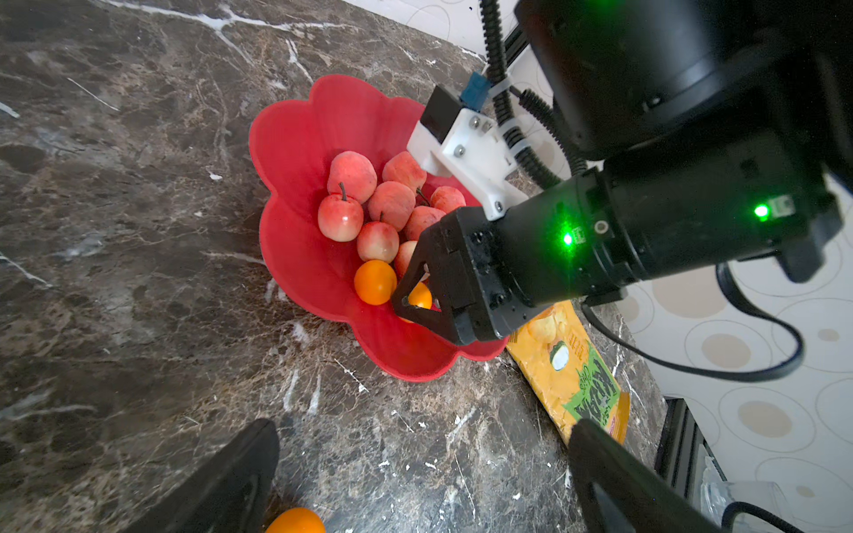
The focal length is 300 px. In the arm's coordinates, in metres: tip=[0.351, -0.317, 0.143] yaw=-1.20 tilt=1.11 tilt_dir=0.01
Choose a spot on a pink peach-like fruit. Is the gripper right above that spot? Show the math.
Pink peach-like fruit: pixel (392, 203)
Where the gripper would land: (304, 444)
Offset right in the image ≈ 0.031 m
Offset up in the image ≈ 0.167 m
Image right, in the arm's axes = (cos(yaw), sin(yaw)) = (cos(-1.20), sin(-1.20)) = (0.362, -0.932)
Image up, in the arm's axes = (-sin(yaw), cos(yaw)) = (0.932, 0.362)
Move = offset right * image right + offset up * image up = 0.031 * (0.362, -0.932) + 0.167 * (0.932, 0.362) = (0.167, 0.032) m
New position = tip + move = (0.351, -0.317) + (0.167, 0.032) = (0.518, -0.285) m
Distance to move = sqrt(0.167^2 + 0.032^2) = 0.170 m
Lined up (within 0.02 m)? 0.170 >= 0.02, so no
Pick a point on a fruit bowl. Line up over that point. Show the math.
Fruit bowl: pixel (295, 138)
Where the gripper would land: (304, 444)
Offset right in the image ≈ -0.054 m
Offset up in the image ≈ 0.184 m
Image right, in the arm's axes = (cos(yaw), sin(yaw)) = (cos(-1.20), sin(-1.20)) = (0.362, -0.932)
Image up, in the arm's axes = (-sin(yaw), cos(yaw)) = (0.932, 0.362)
Move = offset right * image right + offset up * image up = -0.054 * (0.362, -0.932) + 0.184 * (0.932, 0.362) = (0.152, 0.117) m
New position = tip + move = (0.351, -0.317) + (0.152, 0.117) = (0.503, -0.200) m
Distance to move = sqrt(0.152^2 + 0.117^2) = 0.192 m
Already lined up (within 0.02 m)? 0.192 >= 0.02, so no
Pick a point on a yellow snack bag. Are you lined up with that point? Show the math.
Yellow snack bag: pixel (572, 373)
Where the gripper would land: (304, 444)
Offset right in the image ≈ 0.285 m
Offset up in the image ≈ 0.066 m
Image right, in the arm's axes = (cos(yaw), sin(yaw)) = (cos(-1.20), sin(-1.20)) = (0.362, -0.932)
Image up, in the arm's axes = (-sin(yaw), cos(yaw)) = (0.932, 0.362)
Move = offset right * image right + offset up * image up = 0.285 * (0.362, -0.932) + 0.066 * (0.932, 0.362) = (0.165, -0.242) m
New position = tip + move = (0.351, -0.317) + (0.165, -0.242) = (0.516, -0.559) m
Distance to move = sqrt(0.165^2 + (-0.242)^2) = 0.293 m
Lined up (within 0.02 m)? 0.293 >= 0.02, so no
